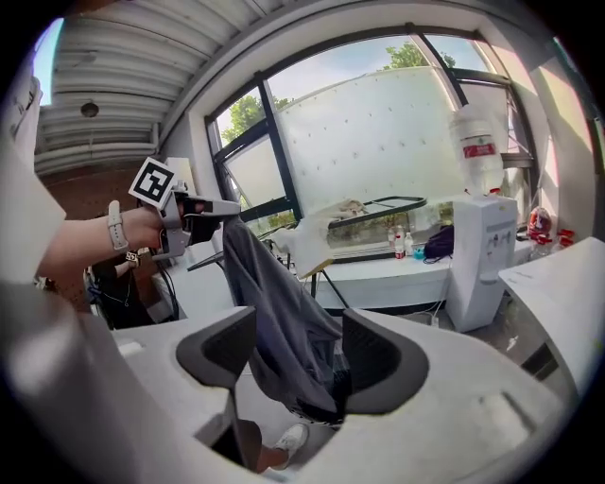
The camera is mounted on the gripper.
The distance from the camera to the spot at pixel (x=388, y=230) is 3.8 feet.
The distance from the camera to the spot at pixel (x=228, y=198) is 5.3 feet.
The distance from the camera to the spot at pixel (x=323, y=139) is 3.6 feet.
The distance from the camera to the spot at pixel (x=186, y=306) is 3.4 feet.
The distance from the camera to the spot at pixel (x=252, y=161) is 4.8 feet.
